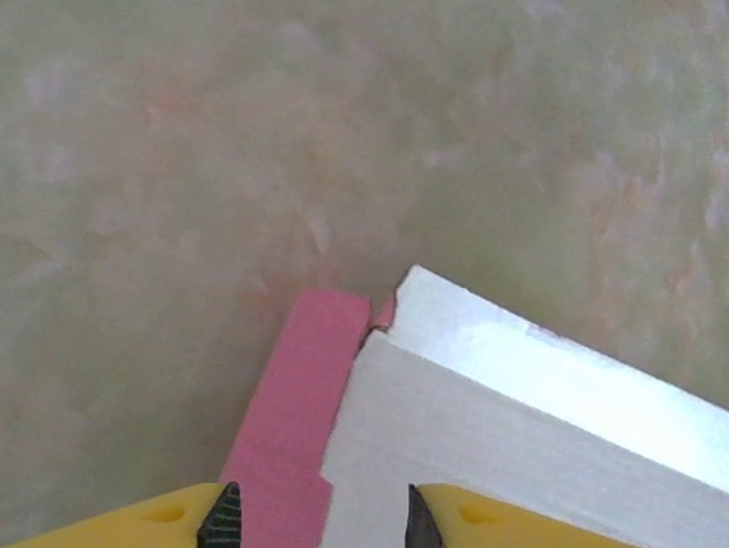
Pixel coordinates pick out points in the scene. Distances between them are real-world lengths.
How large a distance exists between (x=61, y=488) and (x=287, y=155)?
0.377 ft

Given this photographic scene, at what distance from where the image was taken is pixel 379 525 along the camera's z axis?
170 mm

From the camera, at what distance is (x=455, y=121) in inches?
8.37

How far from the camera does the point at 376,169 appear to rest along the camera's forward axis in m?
0.199

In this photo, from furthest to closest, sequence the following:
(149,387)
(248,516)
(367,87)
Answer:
(367,87)
(149,387)
(248,516)

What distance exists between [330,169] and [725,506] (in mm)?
166

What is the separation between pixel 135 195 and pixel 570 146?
15.1 centimetres

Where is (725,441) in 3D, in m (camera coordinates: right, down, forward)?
(0.119, 0.056, 0.208)

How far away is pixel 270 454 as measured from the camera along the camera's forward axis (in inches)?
5.51

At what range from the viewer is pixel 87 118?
176 mm

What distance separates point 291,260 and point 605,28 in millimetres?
159

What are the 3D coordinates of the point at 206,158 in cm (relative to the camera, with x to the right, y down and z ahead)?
(-4.8, -3.5, 18.3)

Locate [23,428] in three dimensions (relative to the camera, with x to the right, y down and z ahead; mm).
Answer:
(-89, 40, 150)

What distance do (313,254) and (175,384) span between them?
5.6 centimetres

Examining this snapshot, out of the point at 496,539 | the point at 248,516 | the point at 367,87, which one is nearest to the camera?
the point at 496,539

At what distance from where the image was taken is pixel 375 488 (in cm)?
17.3

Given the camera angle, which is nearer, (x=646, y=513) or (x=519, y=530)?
(x=519, y=530)

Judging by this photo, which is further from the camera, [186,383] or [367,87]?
[367,87]

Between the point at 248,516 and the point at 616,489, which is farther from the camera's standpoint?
the point at 616,489

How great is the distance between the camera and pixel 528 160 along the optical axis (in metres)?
0.217

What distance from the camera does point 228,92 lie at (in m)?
0.191

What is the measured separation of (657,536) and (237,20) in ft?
0.692

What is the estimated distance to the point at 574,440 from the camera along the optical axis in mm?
194
